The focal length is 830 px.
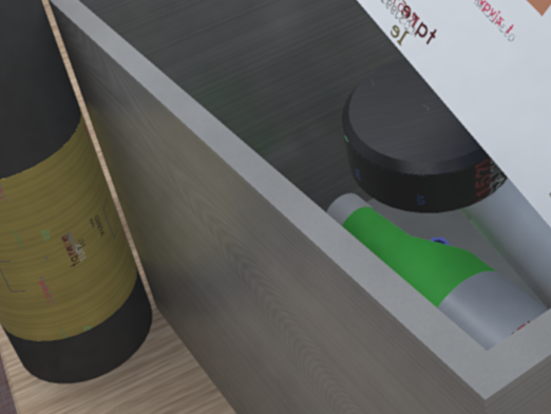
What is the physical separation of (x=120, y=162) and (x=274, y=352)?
0.481 feet

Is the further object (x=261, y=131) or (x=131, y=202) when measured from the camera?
(x=261, y=131)

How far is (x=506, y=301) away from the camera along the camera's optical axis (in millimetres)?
417

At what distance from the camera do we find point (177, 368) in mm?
499

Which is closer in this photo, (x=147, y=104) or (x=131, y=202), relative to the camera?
(x=147, y=104)

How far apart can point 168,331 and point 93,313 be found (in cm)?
6.3

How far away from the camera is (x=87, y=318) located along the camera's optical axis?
47.3 cm

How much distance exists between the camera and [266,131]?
1.647 feet

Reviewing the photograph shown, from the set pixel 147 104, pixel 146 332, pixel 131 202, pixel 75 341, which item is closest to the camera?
pixel 147 104

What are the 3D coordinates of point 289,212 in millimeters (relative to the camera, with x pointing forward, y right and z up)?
(251, 4, -2)

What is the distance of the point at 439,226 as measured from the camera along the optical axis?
0.554 meters

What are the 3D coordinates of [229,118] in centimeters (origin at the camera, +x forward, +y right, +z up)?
(48.2, -2.7, 5.1)

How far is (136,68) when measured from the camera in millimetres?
334

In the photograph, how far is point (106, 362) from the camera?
49.9 cm

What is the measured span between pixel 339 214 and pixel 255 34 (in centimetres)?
12.5

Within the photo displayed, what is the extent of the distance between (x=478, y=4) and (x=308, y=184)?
279mm

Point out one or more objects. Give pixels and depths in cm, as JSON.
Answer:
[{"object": "can", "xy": [413, 145], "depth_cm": 38.0}]

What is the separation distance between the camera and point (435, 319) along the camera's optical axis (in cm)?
21.1
